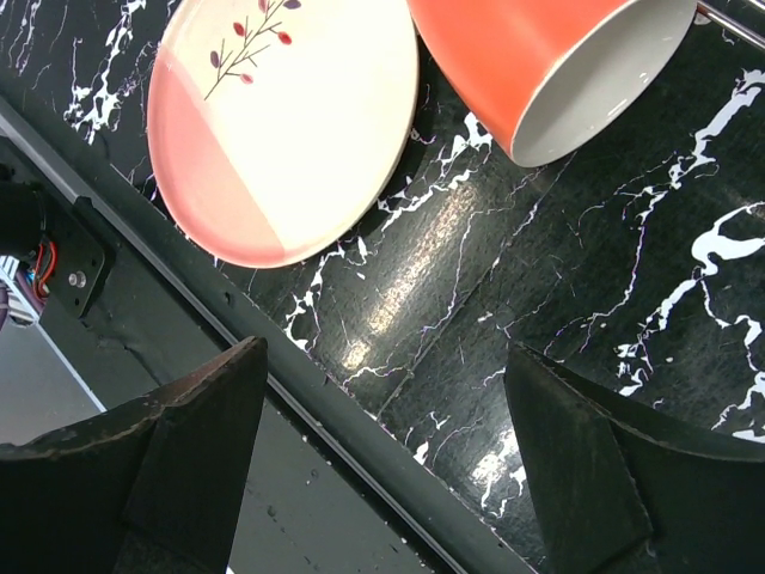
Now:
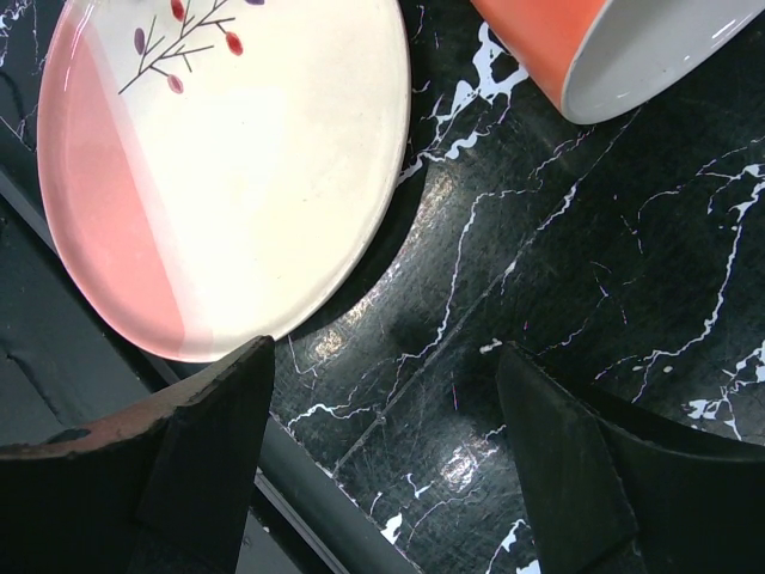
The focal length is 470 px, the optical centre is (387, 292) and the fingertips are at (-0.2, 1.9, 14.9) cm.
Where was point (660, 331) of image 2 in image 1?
[596, 300]
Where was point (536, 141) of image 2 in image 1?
[509, 175]
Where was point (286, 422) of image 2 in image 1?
[341, 382]
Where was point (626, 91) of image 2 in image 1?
[559, 145]
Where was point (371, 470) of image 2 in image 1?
[404, 412]
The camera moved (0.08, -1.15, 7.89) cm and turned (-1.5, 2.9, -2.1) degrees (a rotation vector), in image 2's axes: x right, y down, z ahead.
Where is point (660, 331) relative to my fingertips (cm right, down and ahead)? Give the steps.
Same point in image 1: (596, 300)
Lens distortion: small
Without the rotation = (596, 300) rotated by (1.5, -2.9, 2.1) degrees = (568, 295)
Parallax in x = 568 - 660 = -92 px
Pixels from centre = 568 - 387 = 181 px
Depth = (focal length · move right - pixels from centre · move ahead) / parallax = (470 · 0.08 - 181 · 7.89) / (-92) = (37.6 - 1428.09) / (-92) = -1390.49 / (-92) = 15.1 cm
Right of the camera = (x - centre x) · depth / focal length = (660 - 387) · 15.1 / 470 = 8.8 cm
Down from the camera = (y - centre y) · depth / focal length = (331 - 292) · 15.1 / 470 = 1.3 cm
From the fingertips = (right, down, depth) - fingertips = (8.8, 1.3, 15.1) - (-0.2, 1.9, 14.9) = (9.0, -0.6, 0.2) cm
Would closing now pinch that exact spot? no
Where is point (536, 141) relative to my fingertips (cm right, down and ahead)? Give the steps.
Same point in image 1: (509, 175)
Lens distortion: small
Without the rotation = (509, 175) rotated by (1.5, -2.9, 2.1) degrees = (489, 167)
Parallax in x = 489 - 536 = -47 px
Pixels from centre = 489 - 387 = 102 px
Depth = (focal length · move right - pixels from centre · move ahead) / parallax = (470 · 0.08 - 102 · 7.89) / (-47) = (37.6 - 804.78) / (-47) = -767.18 / (-47) = 16.3 cm
Right of the camera = (x - centre x) · depth / focal length = (536 - 387) · 16.3 / 470 = 5.2 cm
Down from the camera = (y - centre y) · depth / focal length = (141 - 292) · 16.3 / 470 = -5.2 cm
From the fingertips = (right, down, depth) - fingertips = (5.2, -5.2, 16.3) - (-0.2, 1.9, 14.9) = (5.4, -7.1, 1.4) cm
Would closing now pinch that exact spot? no
